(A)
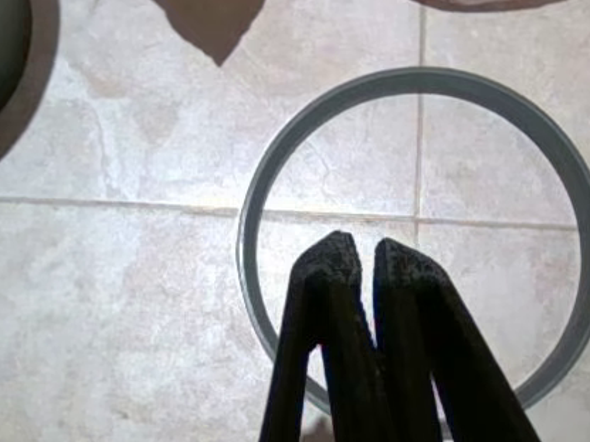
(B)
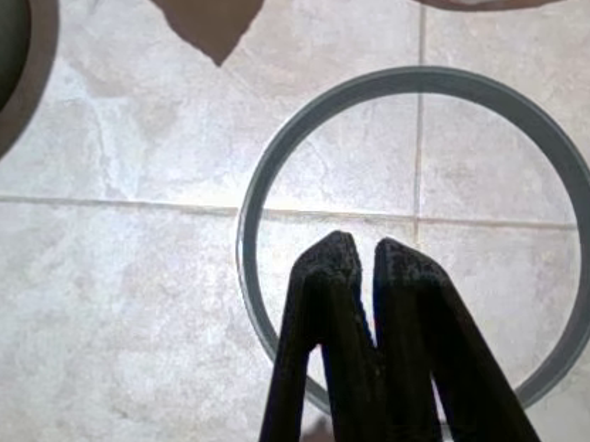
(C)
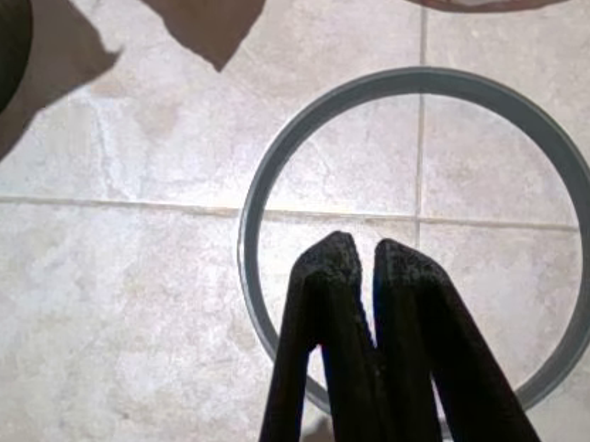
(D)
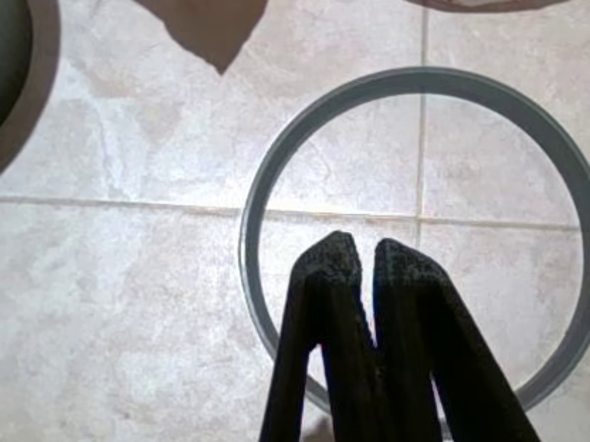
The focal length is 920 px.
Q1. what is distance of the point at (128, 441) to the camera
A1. approximately 60.9 cm

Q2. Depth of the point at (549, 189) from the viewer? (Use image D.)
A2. approximately 63.7 cm

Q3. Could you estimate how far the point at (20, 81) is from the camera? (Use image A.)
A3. approximately 64.6 cm

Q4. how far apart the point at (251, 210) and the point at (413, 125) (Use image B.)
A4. approximately 12.8 cm

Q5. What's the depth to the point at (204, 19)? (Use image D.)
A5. approximately 65.3 cm

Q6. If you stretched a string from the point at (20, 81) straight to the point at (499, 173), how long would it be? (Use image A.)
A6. approximately 34.1 cm

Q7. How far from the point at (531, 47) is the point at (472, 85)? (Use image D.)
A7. approximately 5.0 cm

